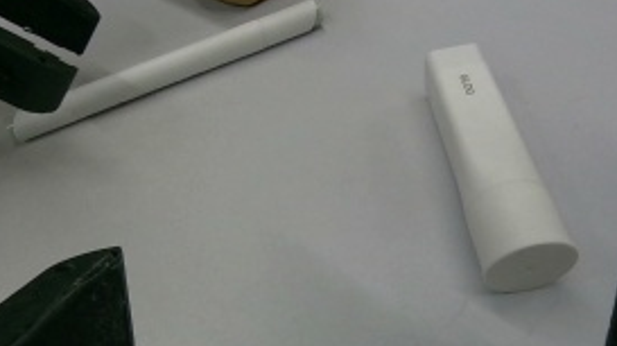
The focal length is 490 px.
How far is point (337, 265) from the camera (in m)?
0.16
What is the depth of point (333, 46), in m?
0.22
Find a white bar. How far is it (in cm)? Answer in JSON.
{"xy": [258, 35], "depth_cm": 21.8}
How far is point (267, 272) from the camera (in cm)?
15.9
